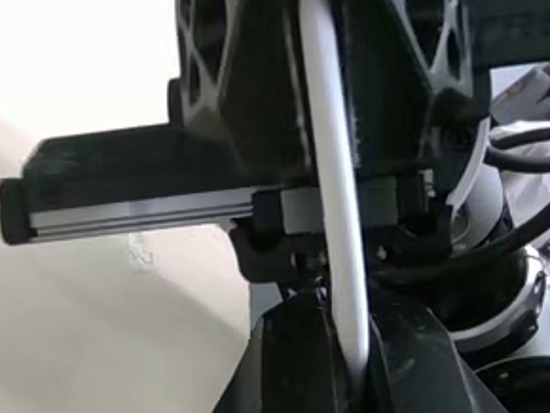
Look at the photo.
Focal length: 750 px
The spot at (x=126, y=383) appears at a camera distance of 259 mm.
The distance from the camera to the spot at (x=507, y=398) comes out to 301 mm.
From the spot at (x=251, y=216) to the spot at (x=198, y=197) it is 10 mm.
